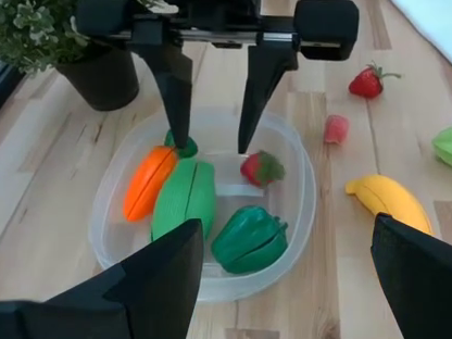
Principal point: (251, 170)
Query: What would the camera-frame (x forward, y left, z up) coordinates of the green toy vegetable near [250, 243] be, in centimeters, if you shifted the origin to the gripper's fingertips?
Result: (14.3, 1.1, -3.3)
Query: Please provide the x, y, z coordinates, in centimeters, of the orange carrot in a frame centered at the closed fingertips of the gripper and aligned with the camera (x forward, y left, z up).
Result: (19.4, 9.3, 2.2)
